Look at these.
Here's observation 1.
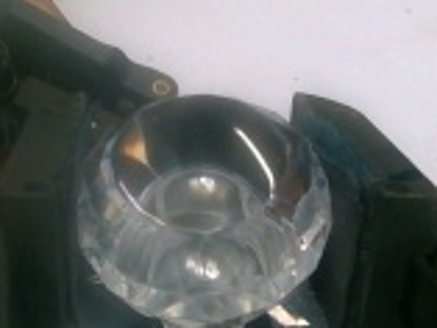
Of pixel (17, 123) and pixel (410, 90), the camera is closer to pixel (17, 123).
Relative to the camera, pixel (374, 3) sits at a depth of 45.6 centimeters.
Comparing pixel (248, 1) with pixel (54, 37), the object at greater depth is pixel (248, 1).
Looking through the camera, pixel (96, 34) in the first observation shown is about 42.1 centimeters away.
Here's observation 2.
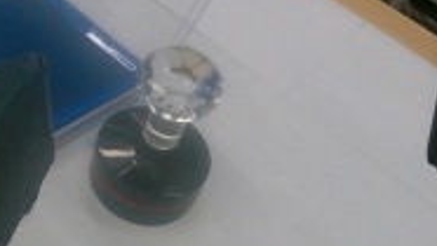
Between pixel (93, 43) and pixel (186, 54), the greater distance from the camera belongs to pixel (93, 43).
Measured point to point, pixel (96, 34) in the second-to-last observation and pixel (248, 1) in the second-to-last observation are 12.0 centimeters apart.
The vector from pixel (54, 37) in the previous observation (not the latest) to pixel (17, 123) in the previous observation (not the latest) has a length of 2.5 centimeters.
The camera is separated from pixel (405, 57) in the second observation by 40.7 centimeters.
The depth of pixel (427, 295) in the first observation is 7.9 centimeters.
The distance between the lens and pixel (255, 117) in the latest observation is 30.0 centimeters.
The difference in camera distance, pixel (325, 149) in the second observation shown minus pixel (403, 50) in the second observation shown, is -11.1 centimeters.
